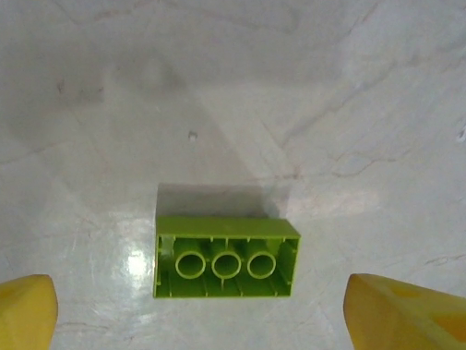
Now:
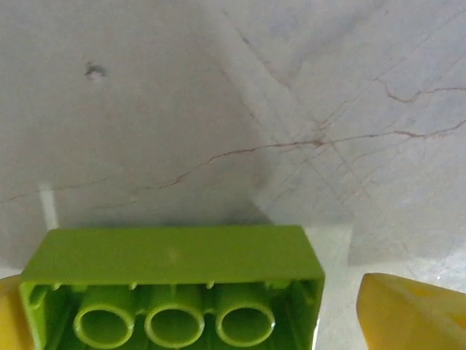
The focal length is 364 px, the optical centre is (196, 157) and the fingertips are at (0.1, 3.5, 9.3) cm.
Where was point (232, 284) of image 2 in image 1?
[255, 244]
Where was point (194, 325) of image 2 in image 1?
[236, 264]
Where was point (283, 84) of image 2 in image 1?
[280, 148]
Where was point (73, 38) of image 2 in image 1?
[184, 118]
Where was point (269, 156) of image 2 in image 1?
[272, 183]
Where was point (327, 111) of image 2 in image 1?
[299, 161]
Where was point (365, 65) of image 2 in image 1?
[317, 141]
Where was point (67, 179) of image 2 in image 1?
[167, 189]
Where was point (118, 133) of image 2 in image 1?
[198, 166]
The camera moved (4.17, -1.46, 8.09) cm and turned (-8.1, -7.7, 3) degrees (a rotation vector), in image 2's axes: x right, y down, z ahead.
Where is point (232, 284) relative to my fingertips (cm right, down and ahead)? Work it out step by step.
Match in image 1: (255, 244)
Lens distortion: small
Corrected for the turn = (255, 244) rotated by (8.1, 7.7, -3) degrees = (308, 188)
Parallax in y = 188 − 284 = -96 px
Pixels from centre = 188 − 157 = 31 px
Depth = (focal length × move down − pixels from centre × move ahead) / parallax = (364 × (-1.46) − 31 × 8.09) / (-96) = (-531.44 − 250.79) / (-96) = -782.23 / (-96) = 8.1 cm
Right of the camera = (x − centre x) × depth / focal length = (232 − 196) × 8.1 / 364 = 0.8 cm
Down from the camera = (y − centre y) × depth / focal length = (284 − 157) × 8.1 / 364 = 2.8 cm
From the fingertips = (right, down, depth) − fingertips = (0.8, 2.8, 8.1) − (0.1, 3.5, 9.3) = (0.7, -0.7, -1.2) cm
Between the fingers? maybe
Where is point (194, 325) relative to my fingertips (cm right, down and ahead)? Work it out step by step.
Match in image 1: (236, 264)
Lens distortion: small
Corrected for the turn = (236, 264) rotated by (8.1, 7.7, -3) degrees = (289, 208)
Parallax in y = 208 − 325 = -117 px
Pixels from centre = 208 − 157 = 51 px
Depth = (focal length × move down − pixels from centre × move ahead) / parallax = (364 × (-1.46) − 51 × 8.09) / (-117) = (-531.44 − 412.59) / (-117) = -944.03 / (-117) = 8.1 cm
Right of the camera = (x − centre x) × depth / focal length = (194 − 196) × 8.1 / 364 = 0.0 cm
Down from the camera = (y − centre y) × depth / focal length = (325 − 157) × 8.1 / 364 = 3.7 cm
From the fingertips = (right, down, depth) − fingertips = (0.0, 3.7, 8.1) − (0.1, 3.5, 9.3) = (-0.1, 0.2, -1.2) cm
Between the fingers? yes
